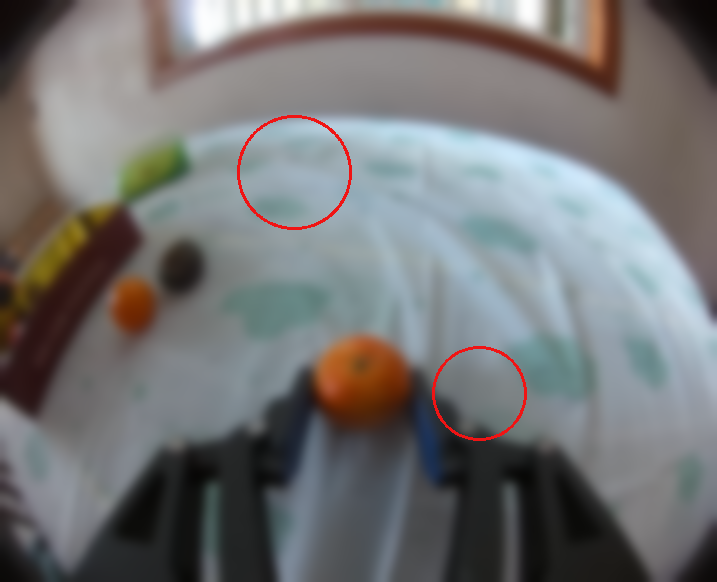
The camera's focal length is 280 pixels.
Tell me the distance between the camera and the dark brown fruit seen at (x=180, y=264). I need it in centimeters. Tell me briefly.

The depth is 16.3 centimetres.

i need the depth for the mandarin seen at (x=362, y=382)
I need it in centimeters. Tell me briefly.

Close to 9.8 centimetres.

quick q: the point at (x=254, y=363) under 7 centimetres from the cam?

nope

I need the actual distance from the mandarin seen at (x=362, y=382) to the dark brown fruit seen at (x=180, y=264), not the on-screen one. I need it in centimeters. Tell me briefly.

They're about 15.3 centimetres apart.

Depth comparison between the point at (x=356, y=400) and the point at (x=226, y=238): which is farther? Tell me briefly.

The point at (x=226, y=238) lies farther out.

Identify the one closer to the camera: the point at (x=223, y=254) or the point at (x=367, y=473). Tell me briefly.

the point at (x=367, y=473)

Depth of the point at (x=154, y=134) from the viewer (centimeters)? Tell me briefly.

Roughly 28.8 centimetres.

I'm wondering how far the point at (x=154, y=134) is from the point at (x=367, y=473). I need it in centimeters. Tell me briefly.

The distance is about 51.5 centimetres.

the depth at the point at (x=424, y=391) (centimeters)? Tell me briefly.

10.0 centimetres from the camera.

